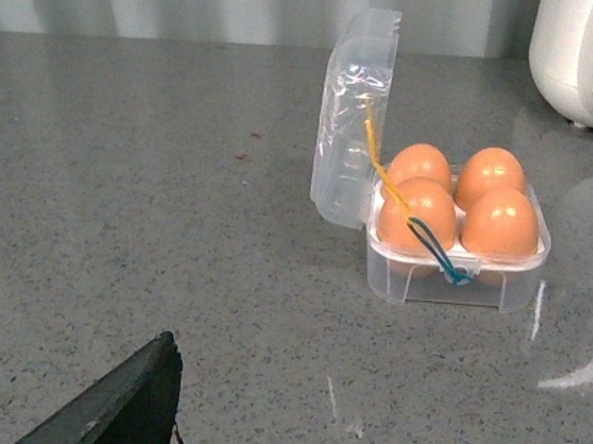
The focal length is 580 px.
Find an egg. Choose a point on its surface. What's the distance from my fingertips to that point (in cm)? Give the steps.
Where the fingertips would meet: at (414, 354), depth ≈ 10.2 cm
Egg: at (491, 169), depth ≈ 32.9 cm
Ahead = object depth - fingertip depth = 32.9 - 10.2 = 22.7 cm
Right of the fingertips ≈ 6.4 cm
Down from the fingertips ≈ -5.7 cm
Total distance = √(ahead² + right² + down²) = √(22.7² + 6.4² + (-5.7)²) = 24.3 cm
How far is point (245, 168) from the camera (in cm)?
44.1
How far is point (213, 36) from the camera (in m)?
0.741
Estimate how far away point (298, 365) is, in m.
0.271
